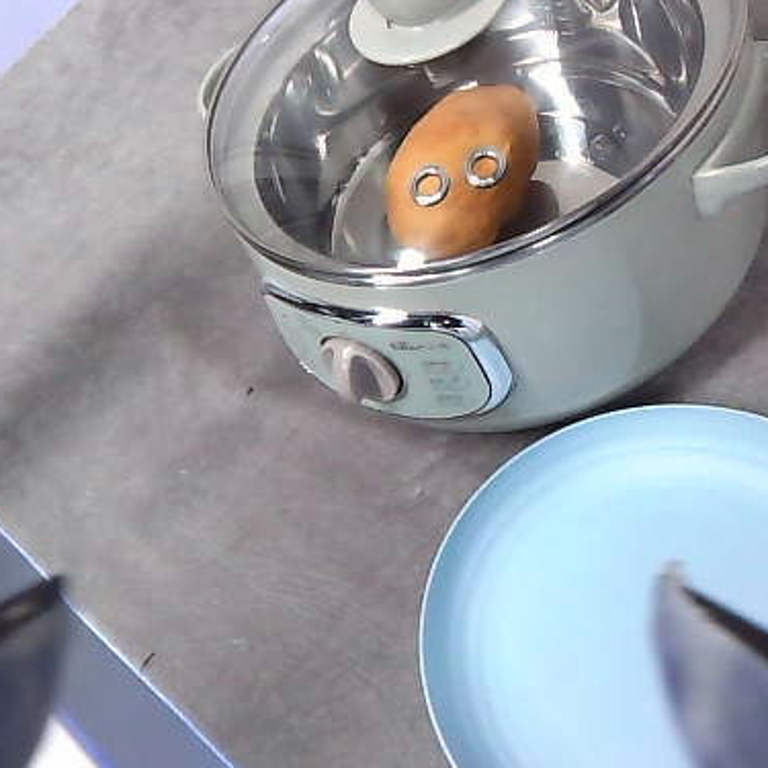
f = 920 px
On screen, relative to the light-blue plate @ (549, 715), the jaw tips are higher.
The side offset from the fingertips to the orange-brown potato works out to 5.7 centimeters right.
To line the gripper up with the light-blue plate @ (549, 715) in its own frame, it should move 7.7 centimeters right and 17.9 centimeters down.
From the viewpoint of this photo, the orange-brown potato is 42.6 centimeters away.
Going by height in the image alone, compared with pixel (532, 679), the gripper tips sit higher.
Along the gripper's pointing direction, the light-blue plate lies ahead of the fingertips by 19.6 centimeters.
